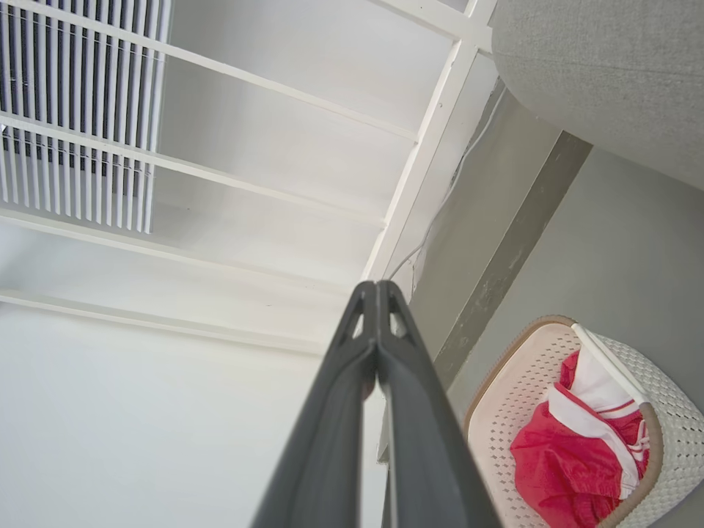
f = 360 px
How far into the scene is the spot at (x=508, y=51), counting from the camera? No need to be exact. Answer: 34 cm.
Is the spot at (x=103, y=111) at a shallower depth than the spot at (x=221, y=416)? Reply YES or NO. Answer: YES.
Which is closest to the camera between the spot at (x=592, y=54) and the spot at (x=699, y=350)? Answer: The spot at (x=592, y=54).
